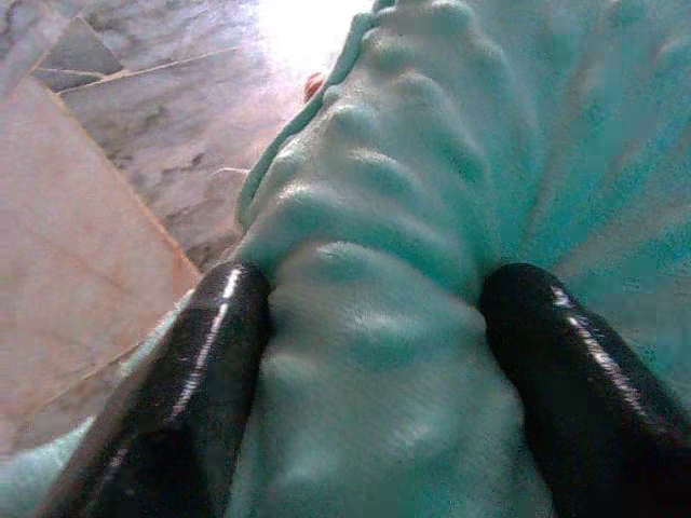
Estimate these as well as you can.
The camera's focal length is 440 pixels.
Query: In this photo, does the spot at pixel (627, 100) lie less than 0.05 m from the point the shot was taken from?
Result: No.
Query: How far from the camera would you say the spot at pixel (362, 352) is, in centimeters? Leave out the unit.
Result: 6.9
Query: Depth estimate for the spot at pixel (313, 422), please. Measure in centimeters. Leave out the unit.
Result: 6.5
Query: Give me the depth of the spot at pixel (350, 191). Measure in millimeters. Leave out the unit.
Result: 87
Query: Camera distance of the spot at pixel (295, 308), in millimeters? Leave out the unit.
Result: 78
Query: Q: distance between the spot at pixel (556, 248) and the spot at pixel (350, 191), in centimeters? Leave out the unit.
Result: 5.1
